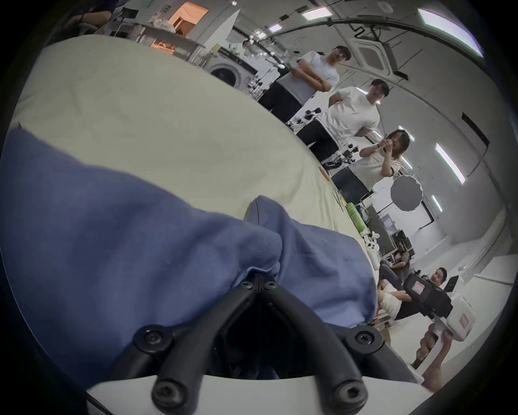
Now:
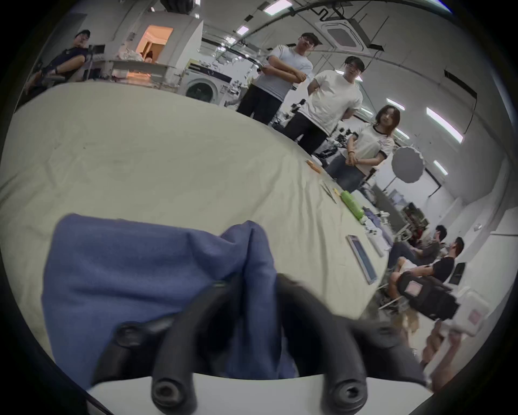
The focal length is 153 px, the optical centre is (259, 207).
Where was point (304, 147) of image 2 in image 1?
[315, 155]
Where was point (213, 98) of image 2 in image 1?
[235, 86]
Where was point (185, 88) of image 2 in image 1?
[208, 70]
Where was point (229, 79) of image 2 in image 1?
[255, 71]
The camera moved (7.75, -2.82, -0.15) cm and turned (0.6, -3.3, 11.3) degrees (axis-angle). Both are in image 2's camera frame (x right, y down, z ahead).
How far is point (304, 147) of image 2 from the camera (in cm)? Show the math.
Match in image 1: (315, 155)
Lens distortion: too large to triangulate
Depth ≈ 148.6 cm
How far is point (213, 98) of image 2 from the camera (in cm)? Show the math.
Match in image 1: (235, 86)
Lens distortion: too large to triangulate
Depth ≈ 157.8 cm
